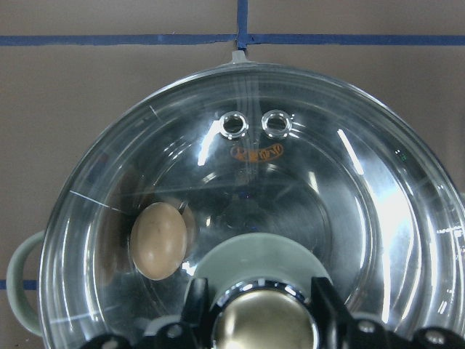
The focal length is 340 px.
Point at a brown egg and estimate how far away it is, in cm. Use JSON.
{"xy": [158, 235], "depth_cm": 24.9}
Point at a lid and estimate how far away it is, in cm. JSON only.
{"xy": [285, 152], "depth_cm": 26.9}
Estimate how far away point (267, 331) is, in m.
0.127
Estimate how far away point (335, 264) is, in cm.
25.3
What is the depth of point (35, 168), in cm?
32.3
